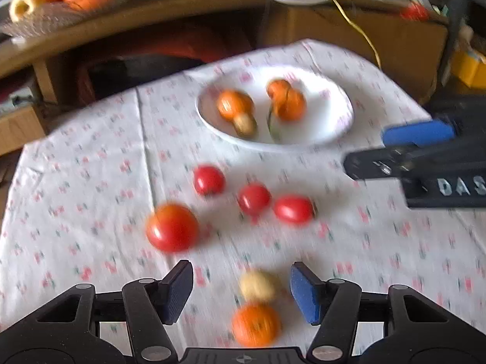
Could you check which is nearer to the camera, the white floral plate at <337, 110> or the pale round fruit at <259, 286>? Answer: pale round fruit
What does the pale round fruit at <259, 286> measure across, in mm? Leave out the unit. Answer: 29
Tell me the distance from the camera to the orange at <256, 325>. I need it in mm. Leave out the unit. Answer: 178
